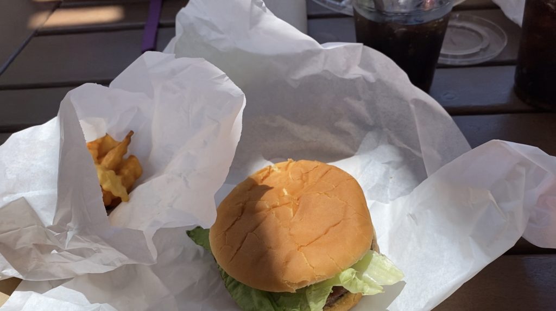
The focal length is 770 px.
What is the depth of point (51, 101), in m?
1.00
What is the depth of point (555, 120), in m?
0.89
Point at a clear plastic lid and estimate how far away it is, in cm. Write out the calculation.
Location: (471, 40)
Endpoints: (442, 46), (505, 33)
Size in the image = sqrt((505 - 442)**2 + (46 - 33)**2) = 64 px
True size ~ 8.5 cm
Distance = focal length * true size / size in the image = 770 * 8.5 / 64 = 102.3 cm
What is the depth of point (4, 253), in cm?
77.4
